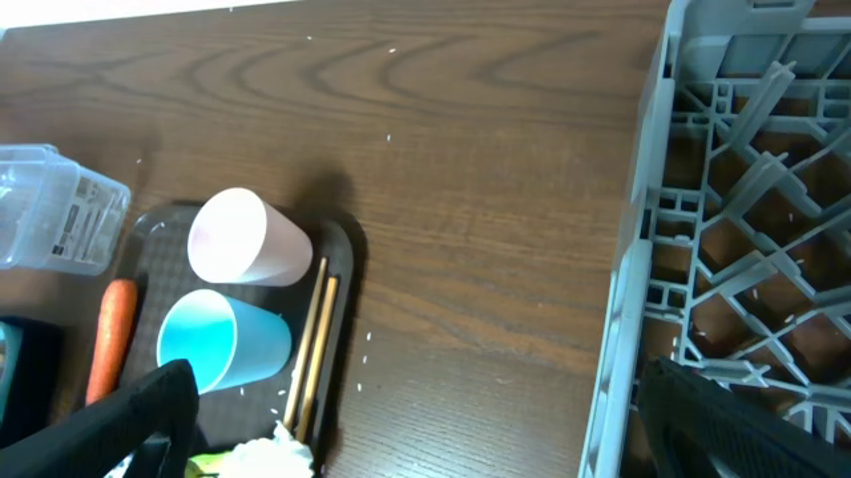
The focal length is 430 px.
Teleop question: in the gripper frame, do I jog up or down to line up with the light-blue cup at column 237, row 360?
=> Down
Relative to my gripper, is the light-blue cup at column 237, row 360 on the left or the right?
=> Left
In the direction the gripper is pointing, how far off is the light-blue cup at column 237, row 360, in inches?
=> 6.9 in
